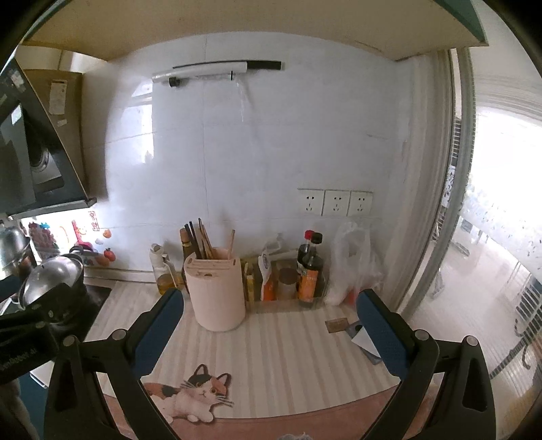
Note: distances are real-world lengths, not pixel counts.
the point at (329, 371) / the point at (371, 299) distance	46 cm
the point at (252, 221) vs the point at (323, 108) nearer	the point at (323, 108)
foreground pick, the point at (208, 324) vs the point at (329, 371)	the point at (329, 371)
